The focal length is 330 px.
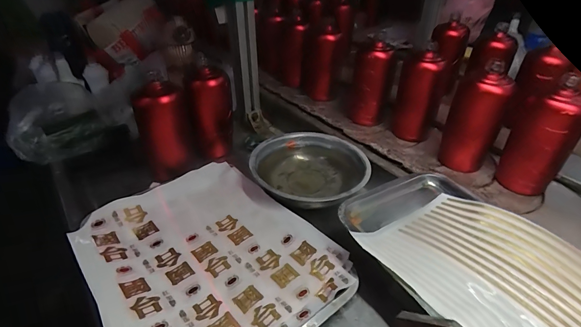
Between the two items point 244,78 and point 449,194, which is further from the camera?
point 244,78

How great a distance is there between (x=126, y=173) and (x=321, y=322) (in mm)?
438

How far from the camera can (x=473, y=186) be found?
560mm

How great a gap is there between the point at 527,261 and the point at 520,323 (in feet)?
0.298

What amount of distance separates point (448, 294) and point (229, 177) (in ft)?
1.246

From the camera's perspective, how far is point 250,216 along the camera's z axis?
52.2cm

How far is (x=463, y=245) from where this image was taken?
1.402 ft

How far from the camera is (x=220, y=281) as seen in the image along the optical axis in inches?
16.67

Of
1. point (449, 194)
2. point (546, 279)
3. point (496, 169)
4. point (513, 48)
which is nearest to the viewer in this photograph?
point (546, 279)

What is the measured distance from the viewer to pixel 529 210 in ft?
1.698

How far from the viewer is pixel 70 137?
0.650 metres

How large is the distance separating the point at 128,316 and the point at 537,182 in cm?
61.7

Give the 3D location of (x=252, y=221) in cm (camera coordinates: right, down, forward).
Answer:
(-6.0, 9.0, 51.4)

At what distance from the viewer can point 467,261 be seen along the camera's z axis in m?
0.410

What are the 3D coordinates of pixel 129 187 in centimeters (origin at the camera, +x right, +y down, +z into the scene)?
(-29.5, 4.4, 59.9)

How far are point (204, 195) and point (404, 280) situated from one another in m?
0.345

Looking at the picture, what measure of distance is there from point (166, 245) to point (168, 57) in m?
0.470

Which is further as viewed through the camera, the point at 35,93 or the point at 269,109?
the point at 269,109

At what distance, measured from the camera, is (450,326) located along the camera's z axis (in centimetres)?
25.7

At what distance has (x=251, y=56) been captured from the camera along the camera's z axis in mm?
708

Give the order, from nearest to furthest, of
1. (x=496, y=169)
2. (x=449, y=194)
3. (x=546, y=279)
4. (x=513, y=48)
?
(x=546, y=279), (x=449, y=194), (x=496, y=169), (x=513, y=48)

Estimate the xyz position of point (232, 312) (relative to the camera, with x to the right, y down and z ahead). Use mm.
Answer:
(-68, 177, 390)

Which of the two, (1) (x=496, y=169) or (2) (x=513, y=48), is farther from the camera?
(2) (x=513, y=48)
